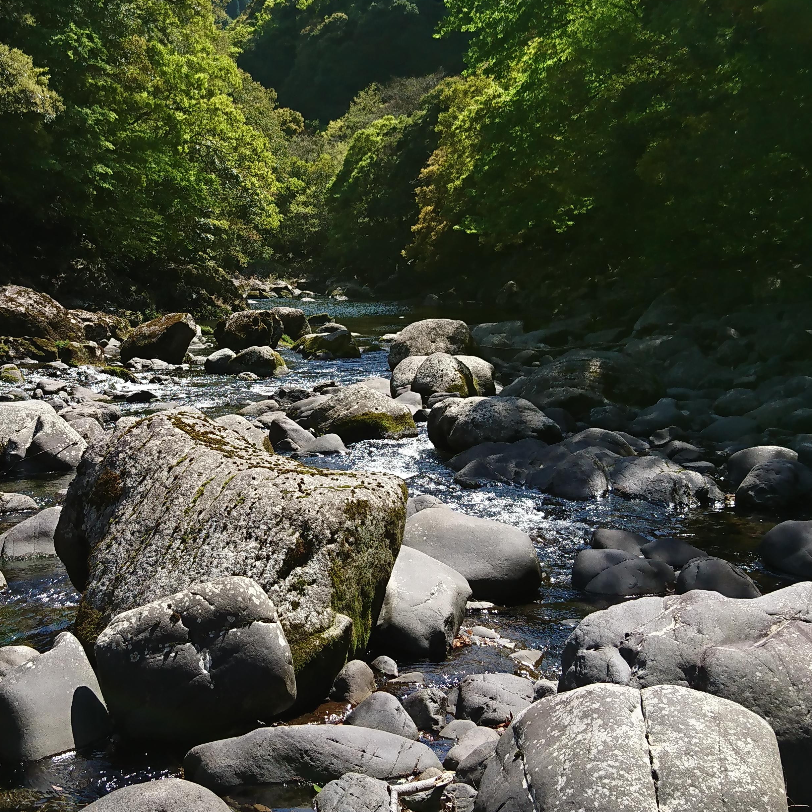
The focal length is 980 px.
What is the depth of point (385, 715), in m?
5.281
